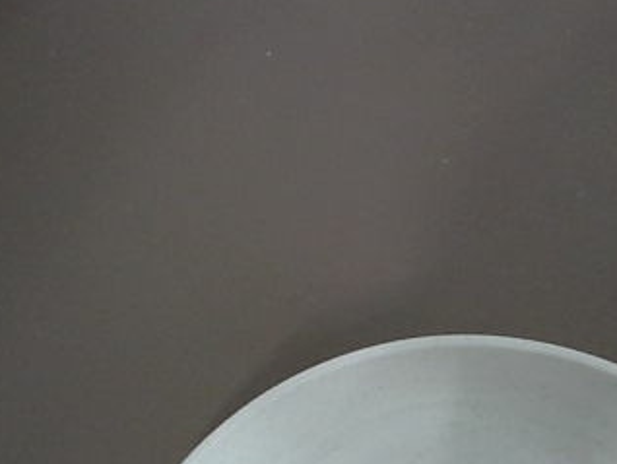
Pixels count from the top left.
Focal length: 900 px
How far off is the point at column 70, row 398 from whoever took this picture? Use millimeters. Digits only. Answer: 273
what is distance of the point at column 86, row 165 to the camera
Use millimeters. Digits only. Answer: 301
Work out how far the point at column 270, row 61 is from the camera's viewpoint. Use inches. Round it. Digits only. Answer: 12
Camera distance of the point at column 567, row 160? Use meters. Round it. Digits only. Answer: 0.25
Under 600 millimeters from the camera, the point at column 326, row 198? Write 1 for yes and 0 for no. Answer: 1
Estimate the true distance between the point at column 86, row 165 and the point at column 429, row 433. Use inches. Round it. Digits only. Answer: 6
